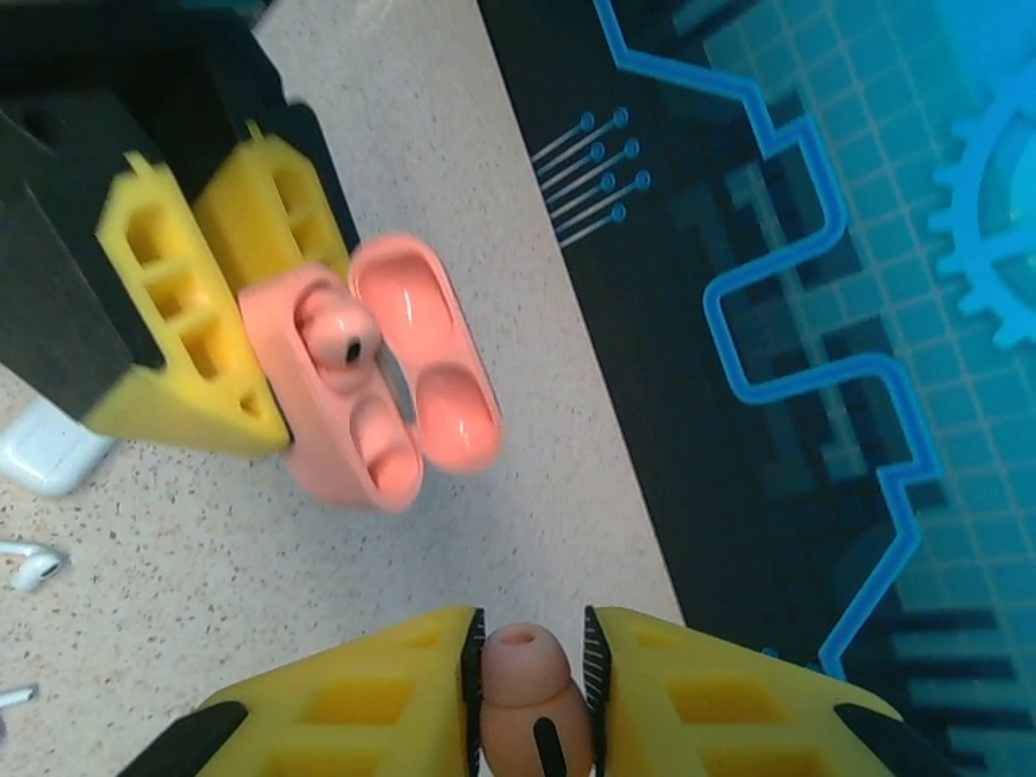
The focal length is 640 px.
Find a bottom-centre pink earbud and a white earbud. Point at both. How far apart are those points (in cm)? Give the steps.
Bottom-centre pink earbud: pixel (534, 708), depth: about 8.0 cm
White earbud: pixel (44, 562), depth: about 31.9 cm
Gap across the image: about 24.8 cm
Depth gap = 31.9 - 8.0 = 23.9 cm
Total distance = sqrt(gap across the image^2 + depth gap^2) = sqrt(24.8^2 + 23.9^2) = 34.4 cm
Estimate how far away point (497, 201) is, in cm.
68.8
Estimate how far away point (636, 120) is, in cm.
66.7
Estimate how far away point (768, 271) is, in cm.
60.6
